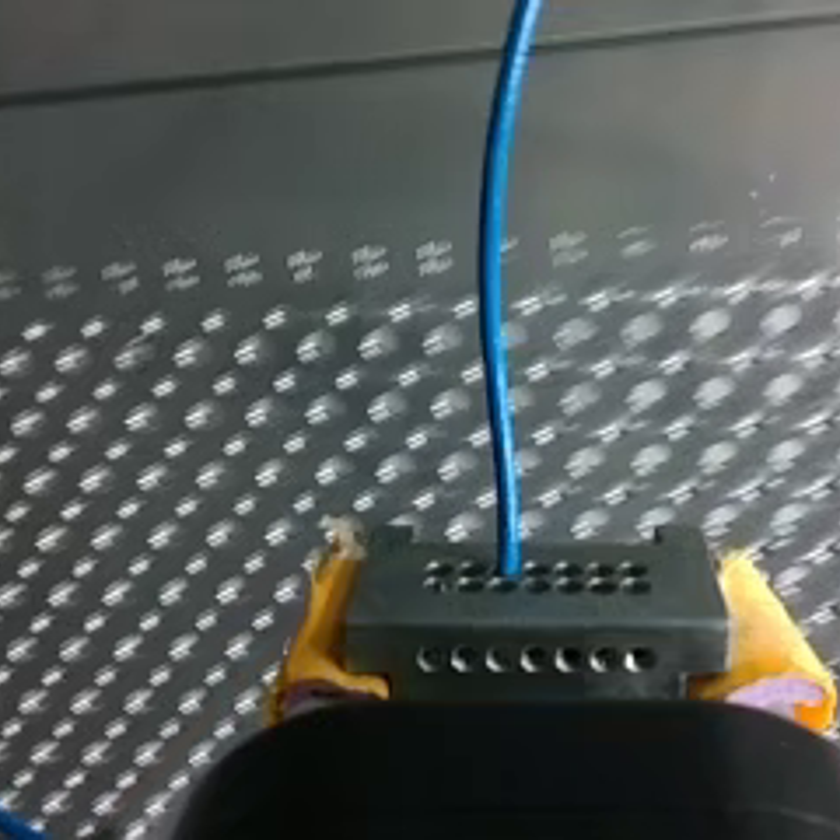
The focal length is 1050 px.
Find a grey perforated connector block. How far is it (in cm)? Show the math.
Pixel: (593, 628)
Edge pixels: (348, 614), (726, 614)
Span in pixels = 726 - 348 = 378 px
Real span ≈ 4.0 cm
Distance = focal length × real span / span in pixels = 1050 × 4.0 / 378 = 11.1 cm
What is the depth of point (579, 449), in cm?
31.9
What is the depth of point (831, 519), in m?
0.314
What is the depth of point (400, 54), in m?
0.298
